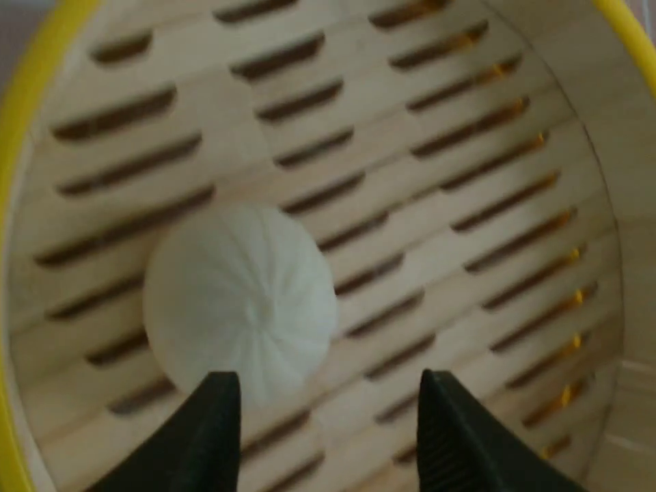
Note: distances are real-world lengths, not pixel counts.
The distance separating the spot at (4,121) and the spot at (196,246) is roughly 60 mm.
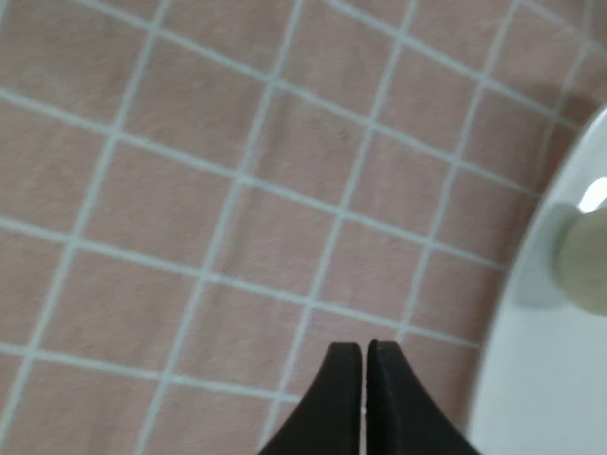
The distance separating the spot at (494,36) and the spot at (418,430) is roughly 237 mm.
